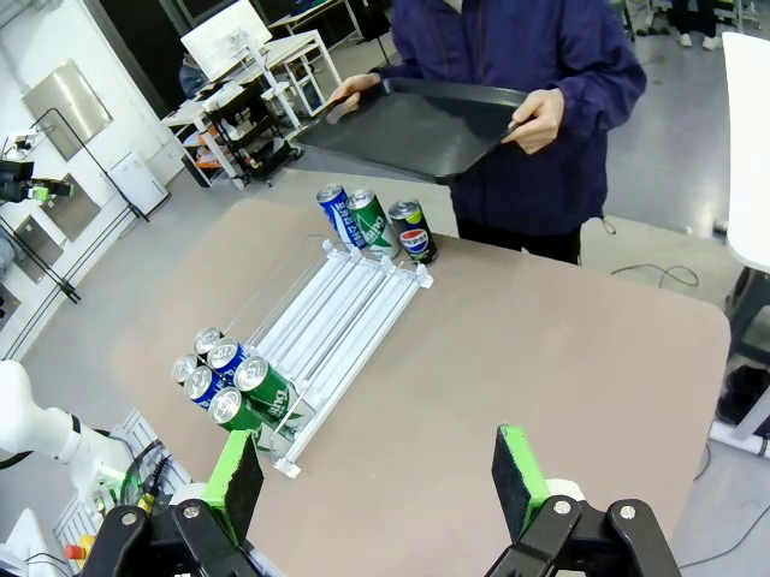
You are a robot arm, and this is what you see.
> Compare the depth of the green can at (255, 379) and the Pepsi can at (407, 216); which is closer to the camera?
the green can
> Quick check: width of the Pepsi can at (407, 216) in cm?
around 4.8 cm
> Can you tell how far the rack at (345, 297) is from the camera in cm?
around 75.3 cm
